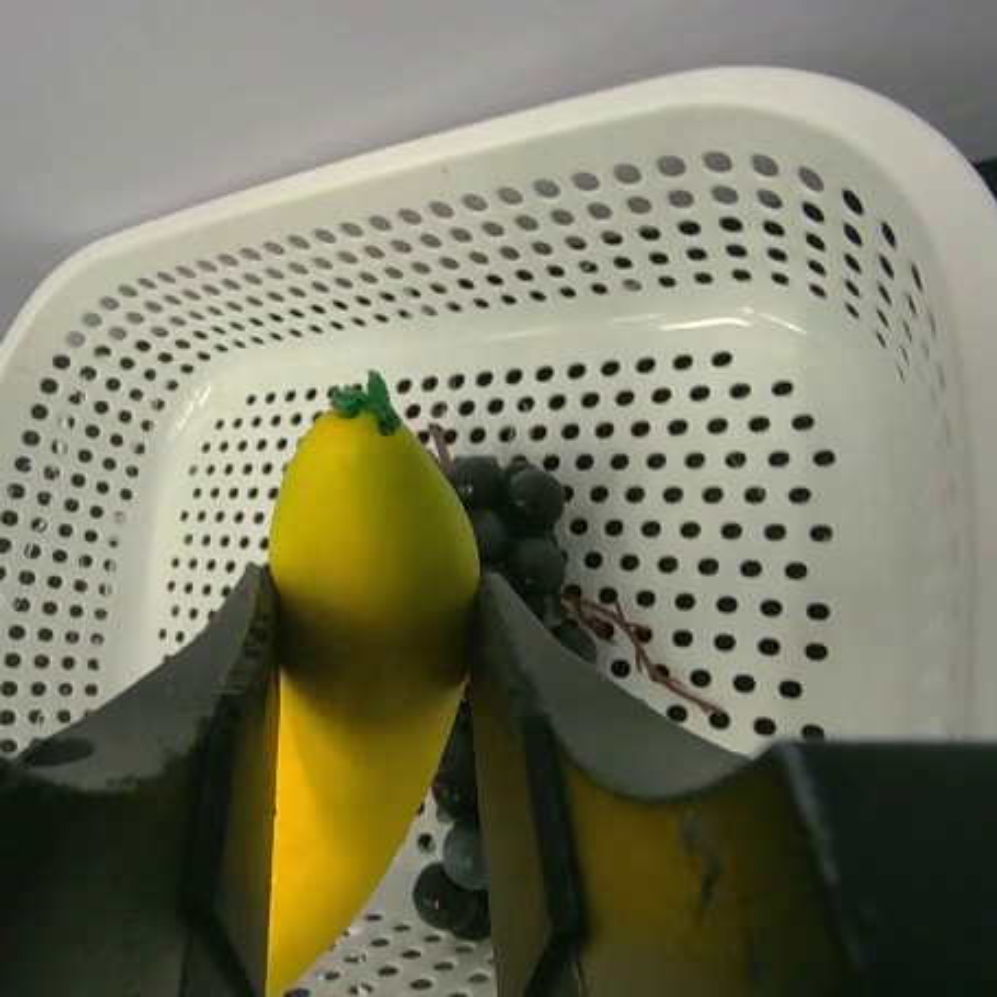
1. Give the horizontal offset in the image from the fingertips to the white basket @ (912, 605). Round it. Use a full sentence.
Centering the tool tip on the white basket @ (912, 605) calls for a sideways translation of 0.13 m right.
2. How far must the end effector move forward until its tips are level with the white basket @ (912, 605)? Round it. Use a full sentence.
Along the tool axis, the white basket @ (912, 605) sits beyond the tool tip by 0.03 m.
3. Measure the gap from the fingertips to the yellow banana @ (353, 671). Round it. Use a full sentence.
Right now, the yellow banana @ (353, 671) is 0.02 m from the gripper tips.
